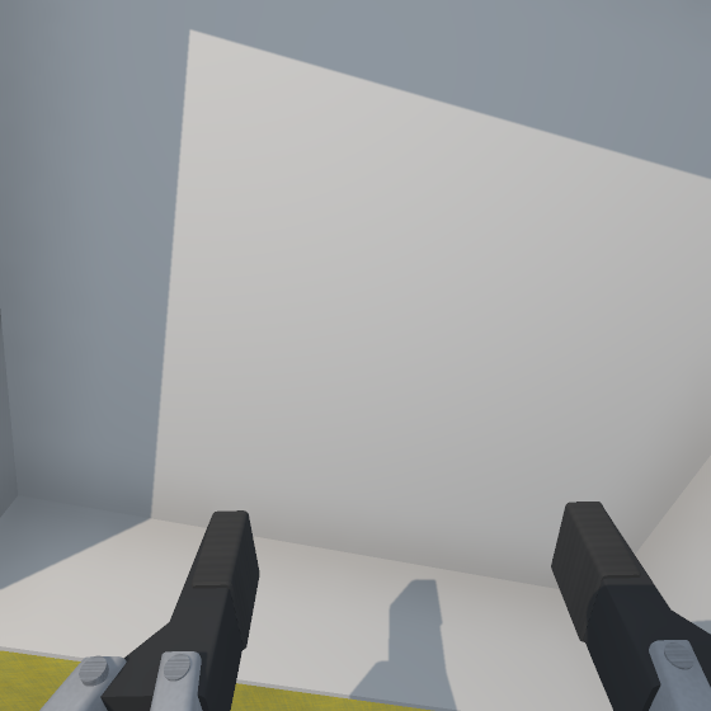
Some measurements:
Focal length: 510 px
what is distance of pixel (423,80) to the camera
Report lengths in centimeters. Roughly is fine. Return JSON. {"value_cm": 16}
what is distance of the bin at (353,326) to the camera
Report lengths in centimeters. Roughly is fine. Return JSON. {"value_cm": 20}
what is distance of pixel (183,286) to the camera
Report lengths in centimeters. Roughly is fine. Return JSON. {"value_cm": 19}
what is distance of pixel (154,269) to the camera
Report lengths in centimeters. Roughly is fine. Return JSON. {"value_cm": 19}
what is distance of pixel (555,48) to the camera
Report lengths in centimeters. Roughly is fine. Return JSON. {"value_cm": 16}
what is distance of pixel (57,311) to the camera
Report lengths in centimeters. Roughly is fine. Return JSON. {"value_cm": 20}
